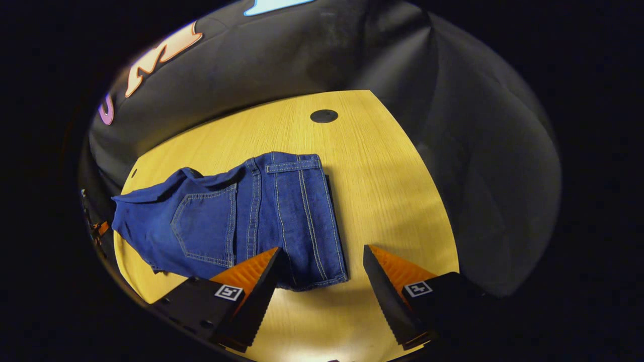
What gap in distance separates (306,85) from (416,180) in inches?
14.34

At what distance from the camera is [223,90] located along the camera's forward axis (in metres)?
0.289

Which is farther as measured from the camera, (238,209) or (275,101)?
(275,101)

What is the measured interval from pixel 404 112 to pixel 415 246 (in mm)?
501

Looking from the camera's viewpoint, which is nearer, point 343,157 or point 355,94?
point 343,157

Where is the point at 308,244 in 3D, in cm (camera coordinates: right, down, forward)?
(-1.3, 6.3, 14.1)

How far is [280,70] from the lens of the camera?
0.923ft

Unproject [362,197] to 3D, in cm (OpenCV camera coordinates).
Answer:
(4.8, 1.8, 19.0)

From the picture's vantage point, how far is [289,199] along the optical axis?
0.521 feet

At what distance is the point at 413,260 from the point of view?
5.43 inches

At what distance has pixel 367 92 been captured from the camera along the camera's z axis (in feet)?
1.180

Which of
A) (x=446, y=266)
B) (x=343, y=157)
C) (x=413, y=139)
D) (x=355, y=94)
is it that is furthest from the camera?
(x=413, y=139)

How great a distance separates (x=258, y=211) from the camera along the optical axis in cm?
17.2

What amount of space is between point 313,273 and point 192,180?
214 millimetres

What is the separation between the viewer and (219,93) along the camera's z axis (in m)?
0.294

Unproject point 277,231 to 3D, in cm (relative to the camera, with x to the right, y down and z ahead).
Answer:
(-4.5, 5.3, 15.1)

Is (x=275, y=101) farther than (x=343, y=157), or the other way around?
(x=275, y=101)

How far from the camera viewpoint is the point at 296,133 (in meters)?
0.275

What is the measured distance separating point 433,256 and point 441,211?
0.066 metres

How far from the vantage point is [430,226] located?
6.20 inches

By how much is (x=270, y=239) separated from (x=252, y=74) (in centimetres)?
39.9

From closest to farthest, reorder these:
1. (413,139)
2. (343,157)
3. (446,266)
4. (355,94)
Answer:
(446,266) < (343,157) < (355,94) < (413,139)

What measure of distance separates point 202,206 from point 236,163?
102 mm
